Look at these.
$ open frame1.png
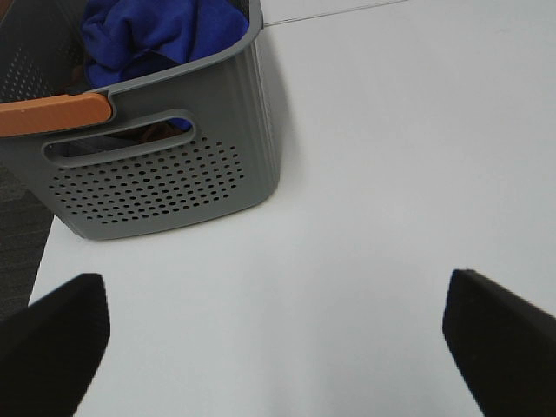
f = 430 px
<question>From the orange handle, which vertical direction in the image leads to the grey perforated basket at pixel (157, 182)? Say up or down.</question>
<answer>down</answer>
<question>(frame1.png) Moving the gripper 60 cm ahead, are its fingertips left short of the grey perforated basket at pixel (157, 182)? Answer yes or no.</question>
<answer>no</answer>
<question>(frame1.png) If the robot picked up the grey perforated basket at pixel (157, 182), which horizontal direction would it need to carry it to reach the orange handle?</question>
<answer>left</answer>
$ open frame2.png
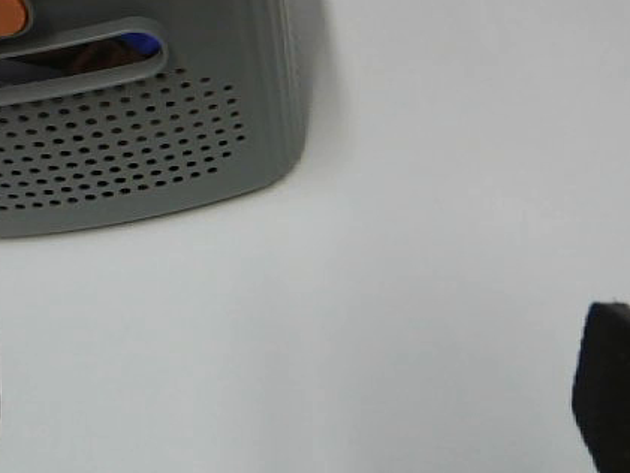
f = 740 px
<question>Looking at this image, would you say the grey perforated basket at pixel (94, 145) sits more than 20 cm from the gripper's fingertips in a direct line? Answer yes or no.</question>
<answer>yes</answer>
